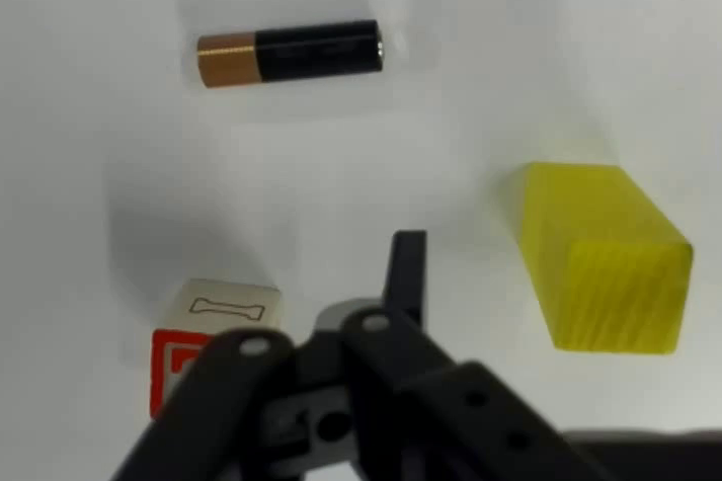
Operator: The battery near (290,54) length? (Unit: mm)
Robot: It measures roughly 46 millimeters.
Operator: How far should the jaws open to grab the battery near (290,54)? (Unit: mm)
Robot: About 13 millimeters across.
Operator: Camera-to-yellow block near (619,285) range? (Unit: mm)
Robot: Roughly 158 millimeters from the viewpoint.
